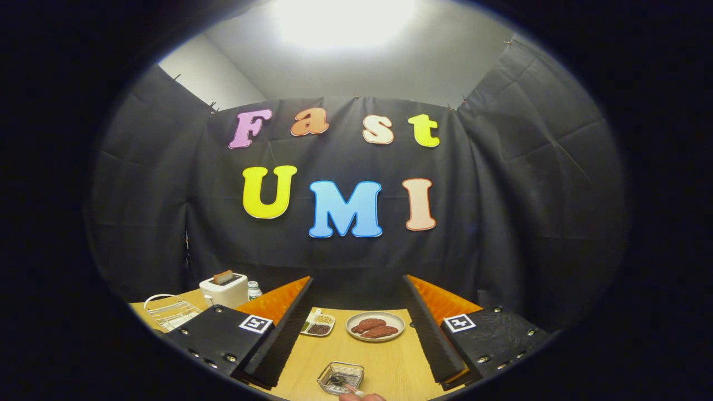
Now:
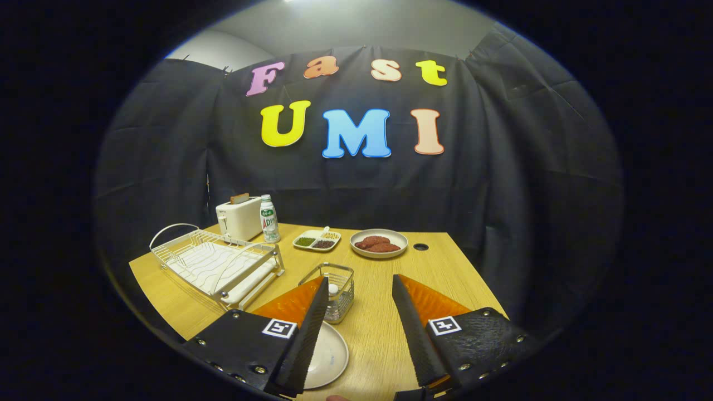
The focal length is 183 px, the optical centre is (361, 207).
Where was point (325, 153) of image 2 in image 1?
[312, 232]
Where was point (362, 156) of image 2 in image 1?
[352, 236]
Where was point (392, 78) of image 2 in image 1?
[384, 141]
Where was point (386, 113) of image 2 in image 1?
[378, 187]
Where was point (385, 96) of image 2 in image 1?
[376, 162]
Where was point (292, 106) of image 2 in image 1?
[276, 170]
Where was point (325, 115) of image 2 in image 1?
[312, 186]
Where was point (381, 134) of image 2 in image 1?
[372, 211]
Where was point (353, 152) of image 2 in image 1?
[342, 232]
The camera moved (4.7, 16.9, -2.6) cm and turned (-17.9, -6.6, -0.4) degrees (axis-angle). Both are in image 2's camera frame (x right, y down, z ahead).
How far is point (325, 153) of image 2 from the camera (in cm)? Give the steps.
Match in image 1: (312, 232)
Lens distortion: too large to triangulate
Depth ~ 87.4 cm
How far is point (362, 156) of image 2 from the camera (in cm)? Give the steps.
Match in image 1: (352, 236)
Lens distortion: too large to triangulate
Depth ~ 88.2 cm
